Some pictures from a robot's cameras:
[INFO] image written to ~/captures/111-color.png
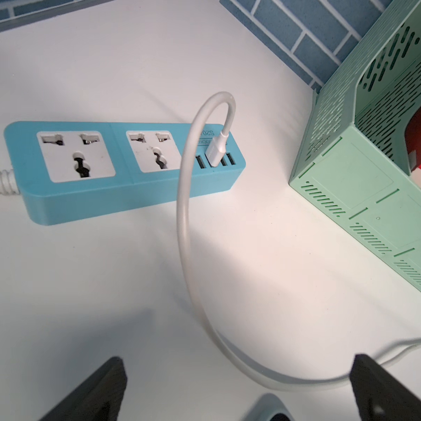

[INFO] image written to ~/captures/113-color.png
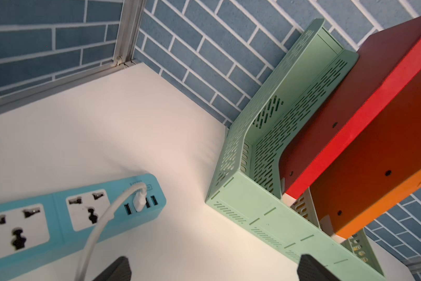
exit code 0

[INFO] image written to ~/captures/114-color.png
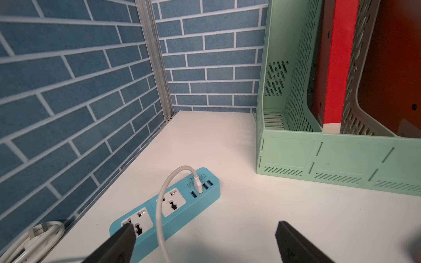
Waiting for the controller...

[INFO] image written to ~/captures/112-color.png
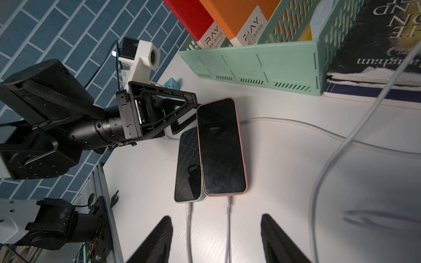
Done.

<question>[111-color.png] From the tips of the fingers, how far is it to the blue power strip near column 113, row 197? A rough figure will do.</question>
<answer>approx. 0.12 m</answer>
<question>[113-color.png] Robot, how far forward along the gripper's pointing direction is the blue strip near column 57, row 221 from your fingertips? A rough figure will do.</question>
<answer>approx. 0.05 m</answer>
